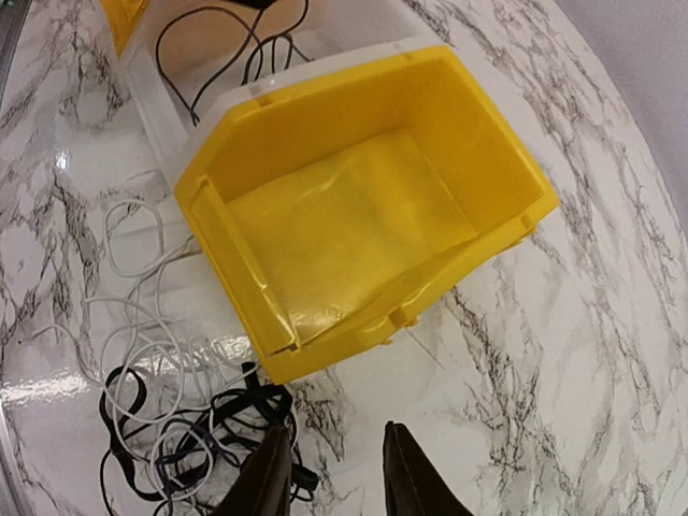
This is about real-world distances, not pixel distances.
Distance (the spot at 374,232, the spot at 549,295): 0.151 m
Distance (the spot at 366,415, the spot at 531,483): 0.147 m
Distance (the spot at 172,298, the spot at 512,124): 0.309 m
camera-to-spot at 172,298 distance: 0.204 m
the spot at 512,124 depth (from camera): 0.297 m
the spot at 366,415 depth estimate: 0.207 m
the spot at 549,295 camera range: 0.256 m
